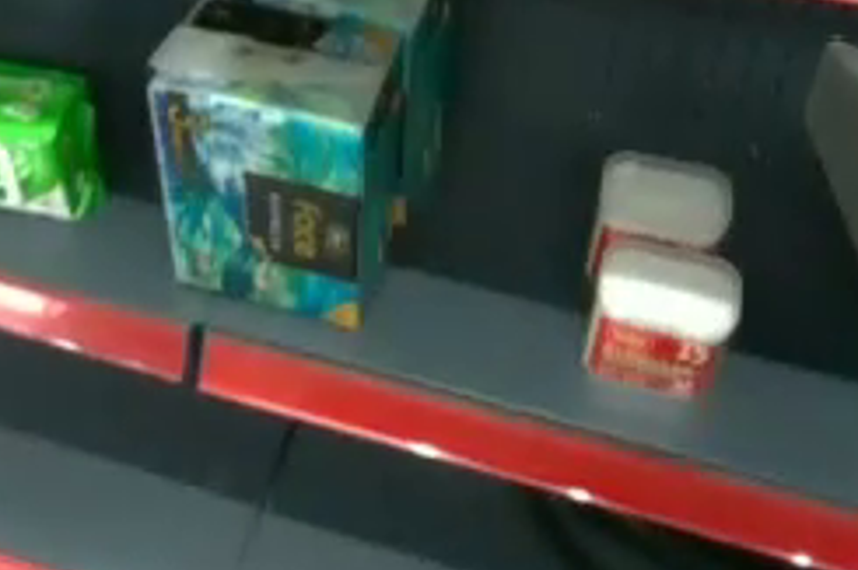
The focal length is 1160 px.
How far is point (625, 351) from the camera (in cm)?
70.4
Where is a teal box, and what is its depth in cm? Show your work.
Location: (267, 92)
Endpoints: (155, 143), (394, 177)
Size in the image = √((394 - 155)² + (177 - 143)²) = 241 px
True size ≈ 14.3 cm
Depth = focal length · true size / size in the image = 1160 · 14.3 / 241 = 68.8 cm
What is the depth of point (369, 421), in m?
0.72
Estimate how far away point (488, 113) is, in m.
0.82
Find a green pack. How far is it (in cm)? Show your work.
Location: (8, 155)
Endpoints: (2, 205), (25, 66)
Size in the image = √((25 - 2)² + (205 - 66)²) = 141 px
True size ≈ 9.4 cm
Depth = focal length · true size / size in the image = 1160 · 9.4 / 141 = 77.3 cm
